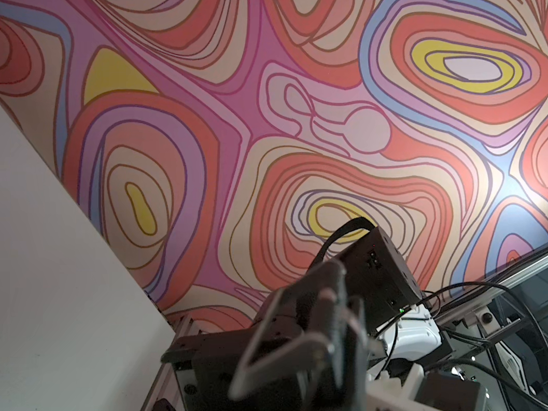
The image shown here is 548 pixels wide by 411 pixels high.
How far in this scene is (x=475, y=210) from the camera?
68.1cm

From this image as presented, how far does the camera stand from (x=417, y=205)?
681 millimetres

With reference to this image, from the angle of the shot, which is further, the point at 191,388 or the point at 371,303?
the point at 371,303

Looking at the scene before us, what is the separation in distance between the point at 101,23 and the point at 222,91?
188 millimetres

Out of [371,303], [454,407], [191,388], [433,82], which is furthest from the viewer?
[433,82]

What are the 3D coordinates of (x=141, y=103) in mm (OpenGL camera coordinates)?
(-204, 154, -659)

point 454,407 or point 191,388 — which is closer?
point 454,407

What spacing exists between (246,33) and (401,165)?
0.350m

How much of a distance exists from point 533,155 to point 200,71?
673 millimetres

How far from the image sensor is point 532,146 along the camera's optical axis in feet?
2.112

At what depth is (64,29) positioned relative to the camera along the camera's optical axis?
0.641 meters

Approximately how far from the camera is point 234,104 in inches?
25.65

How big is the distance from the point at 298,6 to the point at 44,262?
1.663 ft

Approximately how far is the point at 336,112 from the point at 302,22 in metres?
0.147

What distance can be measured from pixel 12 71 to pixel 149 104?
0.617 feet

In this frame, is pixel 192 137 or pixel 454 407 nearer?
pixel 454 407

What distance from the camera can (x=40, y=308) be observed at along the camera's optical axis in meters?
0.472

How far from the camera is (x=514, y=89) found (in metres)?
0.618

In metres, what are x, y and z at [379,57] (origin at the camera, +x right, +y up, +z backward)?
(0.194, 0.251, -0.621)

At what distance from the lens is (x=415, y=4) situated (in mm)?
597

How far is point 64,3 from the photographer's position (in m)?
0.633

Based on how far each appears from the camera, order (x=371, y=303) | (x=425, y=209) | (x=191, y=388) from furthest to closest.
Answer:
(x=425, y=209) > (x=371, y=303) > (x=191, y=388)

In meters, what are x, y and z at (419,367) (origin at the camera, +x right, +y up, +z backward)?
(0.072, -0.076, -0.158)
